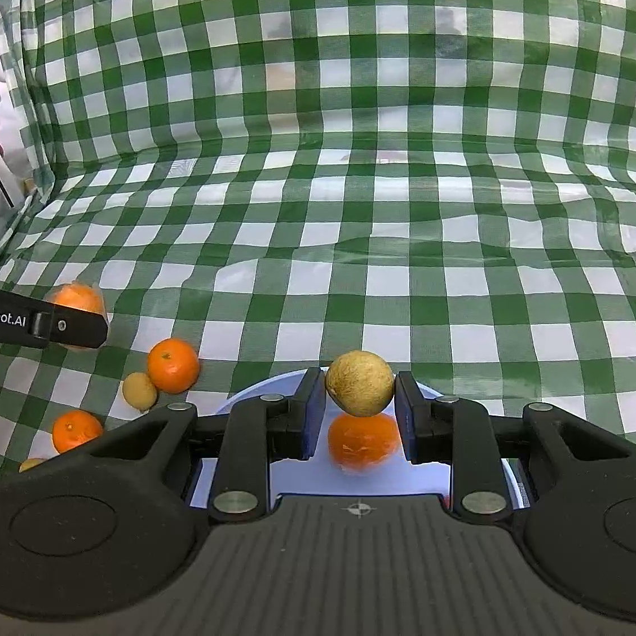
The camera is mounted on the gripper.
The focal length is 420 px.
[request] To touch the pale yellow-brown round fruit @ (359, 377), would the camera have to travel farther than the small yellow fruit @ (140, 392) is from it?
[reply] No
[request] To wedge a folded napkin into the gap between the pale yellow-brown round fruit @ (359, 377) and the small yellow fruit @ (140, 392), which side of the pale yellow-brown round fruit @ (359, 377) should it go against, from the camera's view: right or left?
[reply] Left
[request] Suppose someone stood far beyond both objects, looking straight back toward the camera. Which would be nearer to them, the pale yellow-brown round fruit @ (359, 377) or the small yellow fruit @ (140, 392)?
[reply] The small yellow fruit
